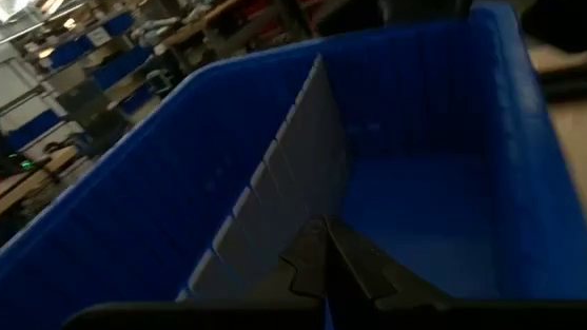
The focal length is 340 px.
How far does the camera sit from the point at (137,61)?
5147 millimeters
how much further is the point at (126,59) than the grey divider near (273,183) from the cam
4719 millimeters
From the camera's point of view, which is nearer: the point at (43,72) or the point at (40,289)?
the point at (40,289)
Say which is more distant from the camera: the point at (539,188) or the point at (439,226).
the point at (439,226)
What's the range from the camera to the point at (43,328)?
326 millimeters
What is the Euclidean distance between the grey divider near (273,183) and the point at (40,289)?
249 millimeters
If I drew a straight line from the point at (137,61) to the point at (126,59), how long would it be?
150 millimeters
